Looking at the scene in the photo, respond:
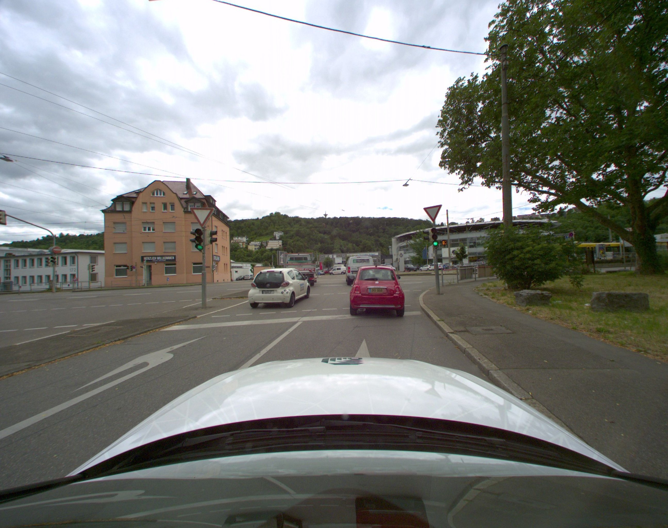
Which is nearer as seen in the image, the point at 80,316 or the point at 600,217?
the point at 80,316

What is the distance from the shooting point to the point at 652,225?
528 inches

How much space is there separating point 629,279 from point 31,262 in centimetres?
8239

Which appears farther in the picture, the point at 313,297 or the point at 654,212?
the point at 654,212

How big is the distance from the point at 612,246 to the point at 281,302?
170 ft

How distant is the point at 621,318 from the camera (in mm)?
5552

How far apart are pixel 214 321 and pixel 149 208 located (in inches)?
1718

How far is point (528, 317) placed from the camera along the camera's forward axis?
5.89 m

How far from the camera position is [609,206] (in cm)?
1387

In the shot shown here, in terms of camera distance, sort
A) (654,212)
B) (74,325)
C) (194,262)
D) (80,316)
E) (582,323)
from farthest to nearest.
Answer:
(194,262) > (654,212) > (80,316) > (74,325) > (582,323)

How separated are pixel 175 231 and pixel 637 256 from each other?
166 feet

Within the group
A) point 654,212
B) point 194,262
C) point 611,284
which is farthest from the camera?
point 194,262

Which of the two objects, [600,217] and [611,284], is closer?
[611,284]

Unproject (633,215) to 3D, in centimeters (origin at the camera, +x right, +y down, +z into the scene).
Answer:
(1640, -259, 1392)

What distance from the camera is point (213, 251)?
141 feet

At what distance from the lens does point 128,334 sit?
5.69 m

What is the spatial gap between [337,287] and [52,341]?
12321 mm

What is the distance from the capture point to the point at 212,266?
136 feet

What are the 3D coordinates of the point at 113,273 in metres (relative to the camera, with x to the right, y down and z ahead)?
(-35.00, 1.66, 38.86)

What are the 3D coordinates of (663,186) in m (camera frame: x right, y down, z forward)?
(15.62, -3.63, 12.03)

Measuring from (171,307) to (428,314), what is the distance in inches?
374

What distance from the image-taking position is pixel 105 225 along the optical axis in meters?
38.7

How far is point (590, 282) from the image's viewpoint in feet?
38.3
